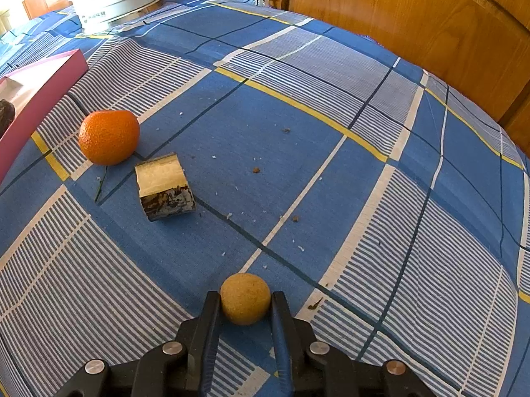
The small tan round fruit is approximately 2.2 centimeters in width.
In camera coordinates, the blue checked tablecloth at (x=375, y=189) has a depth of 15.1 centimeters.
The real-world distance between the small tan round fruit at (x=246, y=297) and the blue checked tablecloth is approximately 11.1 centimeters.
